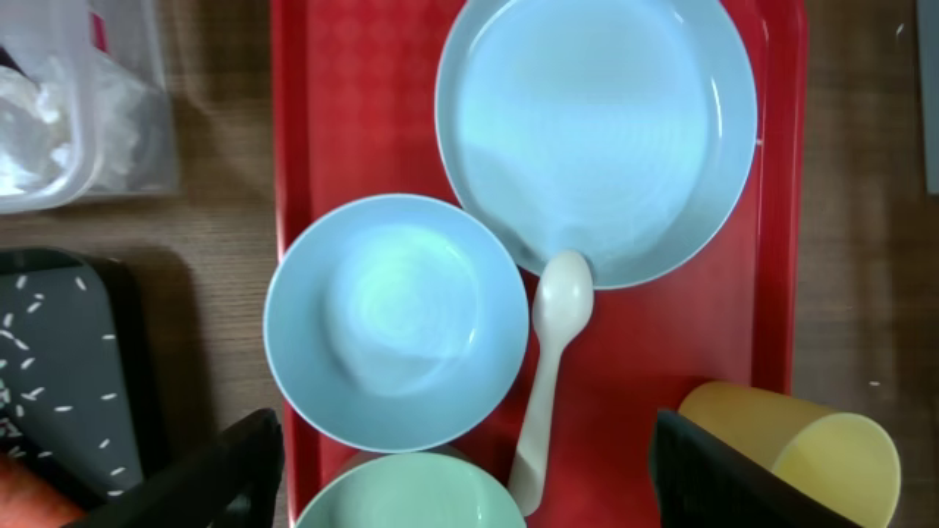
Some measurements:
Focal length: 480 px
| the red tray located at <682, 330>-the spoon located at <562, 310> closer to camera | the spoon |
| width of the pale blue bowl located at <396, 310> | 11.9 centimetres |
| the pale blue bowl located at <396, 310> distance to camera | 26.0 centimetres |
